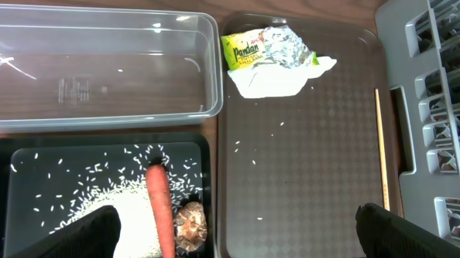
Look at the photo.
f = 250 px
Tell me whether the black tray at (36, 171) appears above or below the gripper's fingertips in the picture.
above
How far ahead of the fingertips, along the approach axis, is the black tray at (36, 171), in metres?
roughly 0.198 metres
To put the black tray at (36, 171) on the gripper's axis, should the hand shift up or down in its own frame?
down
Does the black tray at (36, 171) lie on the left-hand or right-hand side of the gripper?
left
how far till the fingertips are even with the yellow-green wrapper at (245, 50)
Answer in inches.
roughly 13.6 inches
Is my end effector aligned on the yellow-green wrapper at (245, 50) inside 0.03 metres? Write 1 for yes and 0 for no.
1
